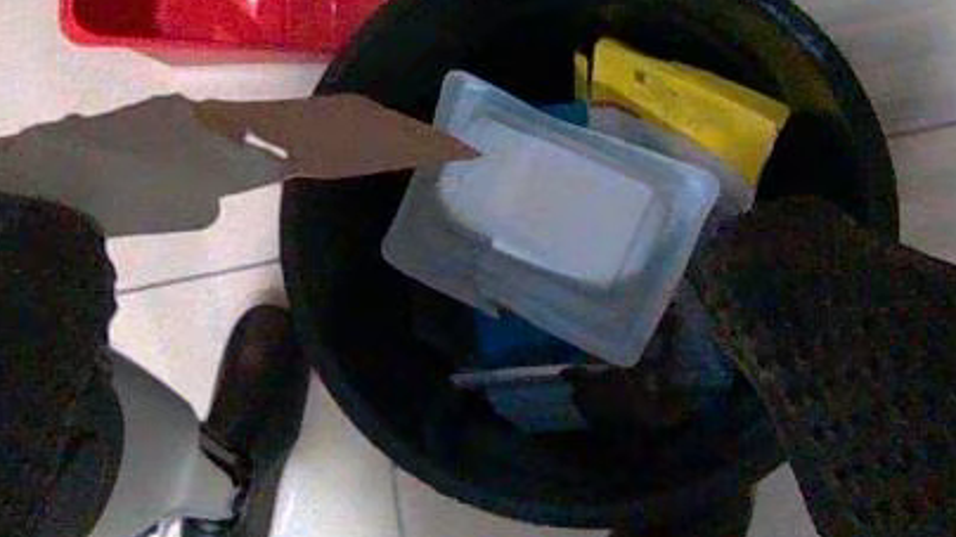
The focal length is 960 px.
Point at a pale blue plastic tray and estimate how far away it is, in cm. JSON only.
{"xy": [552, 216], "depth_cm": 51.2}
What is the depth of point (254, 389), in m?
0.661
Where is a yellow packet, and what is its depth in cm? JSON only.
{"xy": [692, 110], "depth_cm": 49.9}
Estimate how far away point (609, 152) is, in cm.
50.9
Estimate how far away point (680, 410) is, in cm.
52.3
